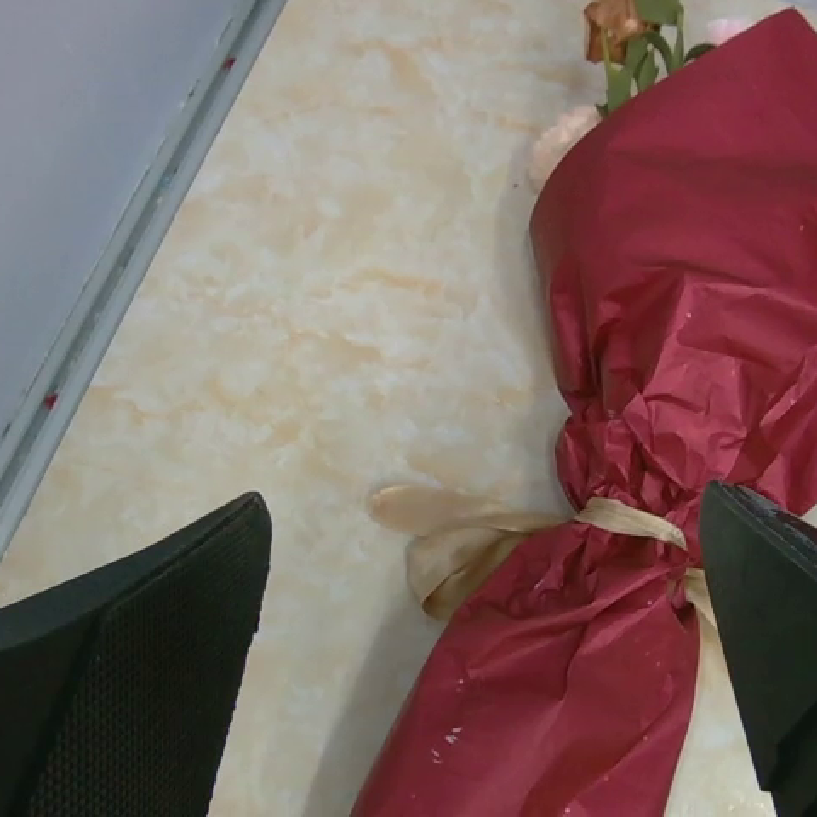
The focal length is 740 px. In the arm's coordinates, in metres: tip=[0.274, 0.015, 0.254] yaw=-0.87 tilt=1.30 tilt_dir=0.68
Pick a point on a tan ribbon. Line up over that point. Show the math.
Tan ribbon: at (468, 531)
Going straight down, the gripper lands at: (460, 630)
Error right in the picture ≈ 0.004 m
Error up in the picture ≈ 0.058 m
Picture right, in the arm's axes = (cos(yaw), sin(yaw)) = (cos(-0.87), sin(-0.87)) = (0.645, -0.764)
Picture up, in the arm's axes = (-sin(yaw), cos(yaw)) = (0.764, 0.645)
Move = error right × picture right + error up × picture up = 0.004 × (0.645, -0.764) + 0.058 × (0.764, 0.645) = (0.047, 0.034) m
Goal = tip + move = (0.274, 0.015) + (0.047, 0.034) = (0.321, 0.049) m
Distance to move = √(0.047² + 0.034²) = 0.058 m
Lined up before the move (within 0.02 m)? 0.058 ≥ 0.02, so no
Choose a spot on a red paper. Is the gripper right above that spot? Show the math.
Red paper: at (759, 239)
Going straight down, the gripper lands at: (460, 630)
Error right in the picture ≈ 0.136 m
Error up in the picture ≈ 0.175 m
Picture right, in the arm's axes = (cos(yaw), sin(yaw)) = (cos(-0.87), sin(-0.87)) = (0.645, -0.764)
Picture up, in the arm's axes = (-sin(yaw), cos(yaw)) = (0.764, 0.645)
Move = error right × picture right + error up × picture up = 0.136 × (0.645, -0.764) + 0.175 × (0.764, 0.645) = (0.221, 0.009) m
Goal = tip + move = (0.274, 0.015) + (0.221, 0.009) = (0.495, 0.024) m
Distance to move = √(0.221² + 0.009²) = 0.221 m
Lined up (within 0.02 m)? 0.221 ≥ 0.02, so no
